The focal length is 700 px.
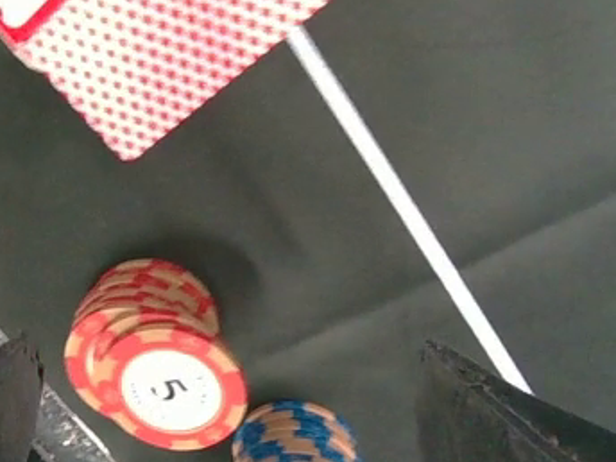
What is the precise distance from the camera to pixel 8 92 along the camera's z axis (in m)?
0.184

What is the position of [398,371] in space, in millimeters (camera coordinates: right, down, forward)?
(27, 42, 214)

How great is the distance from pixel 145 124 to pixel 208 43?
0.97 inches

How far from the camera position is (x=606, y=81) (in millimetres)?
175

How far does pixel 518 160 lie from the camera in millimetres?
184

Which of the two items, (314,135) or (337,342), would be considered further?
(337,342)

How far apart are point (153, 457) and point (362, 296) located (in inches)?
3.80

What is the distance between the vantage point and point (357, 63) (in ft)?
0.578

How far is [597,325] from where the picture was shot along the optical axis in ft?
0.666

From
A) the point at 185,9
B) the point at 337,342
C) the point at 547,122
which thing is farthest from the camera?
the point at 337,342

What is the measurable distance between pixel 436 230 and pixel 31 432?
4.51 inches

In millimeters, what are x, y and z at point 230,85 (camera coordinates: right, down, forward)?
(-20, -37, 180)

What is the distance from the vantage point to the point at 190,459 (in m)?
0.235

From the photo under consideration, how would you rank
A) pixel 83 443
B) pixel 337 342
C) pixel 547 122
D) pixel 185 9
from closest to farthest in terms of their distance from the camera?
1. pixel 185 9
2. pixel 547 122
3. pixel 337 342
4. pixel 83 443

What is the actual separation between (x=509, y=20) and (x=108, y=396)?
0.137 m

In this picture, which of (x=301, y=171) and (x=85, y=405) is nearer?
(x=301, y=171)

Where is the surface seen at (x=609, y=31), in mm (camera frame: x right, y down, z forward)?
(69, -45, 170)

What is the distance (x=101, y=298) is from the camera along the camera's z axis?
0.618ft

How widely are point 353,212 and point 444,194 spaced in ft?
0.079

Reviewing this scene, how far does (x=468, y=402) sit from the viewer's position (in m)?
0.115

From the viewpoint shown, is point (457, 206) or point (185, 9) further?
point (457, 206)

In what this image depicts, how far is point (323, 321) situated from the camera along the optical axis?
20.8 cm

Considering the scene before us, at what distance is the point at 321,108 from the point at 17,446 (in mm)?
108
